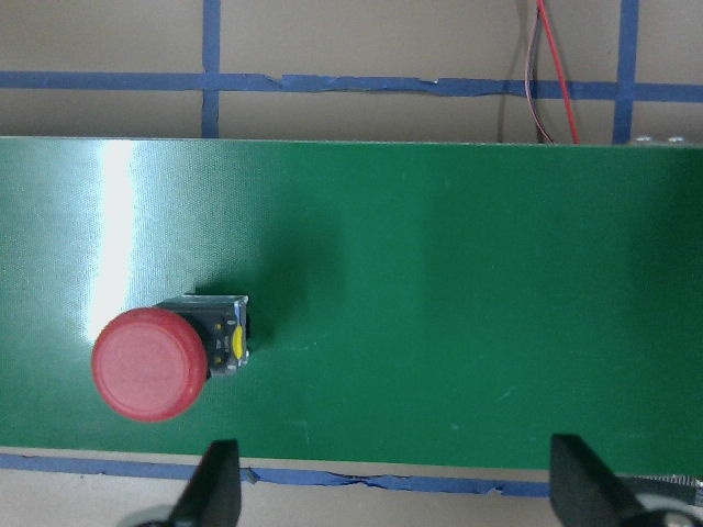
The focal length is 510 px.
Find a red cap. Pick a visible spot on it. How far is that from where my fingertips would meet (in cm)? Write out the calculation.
Where the fingertips would meet: pixel (391, 447), depth: about 16.0 cm
Red cap: pixel (149, 359), depth: about 17.5 cm
Forward = object depth - fingertip depth = 17.5 - 16.0 = 1.5 cm
Right of the fingertips: about -8.2 cm
Down from the fingertips: about -2.5 cm
Distance = sqrt(forward^2 + right^2 + down^2) = sqrt(1.5^2 + (-8.2)^2 + (-2.5)^2) = 8.7 cm
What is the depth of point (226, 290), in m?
0.238
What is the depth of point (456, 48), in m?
0.288
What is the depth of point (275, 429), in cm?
24.1
